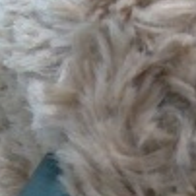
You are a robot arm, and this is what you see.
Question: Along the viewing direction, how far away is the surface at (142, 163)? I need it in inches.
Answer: roughly 2.7 inches

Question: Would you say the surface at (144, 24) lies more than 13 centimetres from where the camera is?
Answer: no

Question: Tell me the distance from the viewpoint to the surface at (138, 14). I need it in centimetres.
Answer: roughly 7.0 centimetres

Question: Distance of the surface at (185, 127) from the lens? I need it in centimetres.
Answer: roughly 6.7 centimetres

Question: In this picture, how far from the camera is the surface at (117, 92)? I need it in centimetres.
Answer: roughly 7.1 centimetres

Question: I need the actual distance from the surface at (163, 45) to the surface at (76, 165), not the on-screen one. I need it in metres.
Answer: roughly 0.025 metres

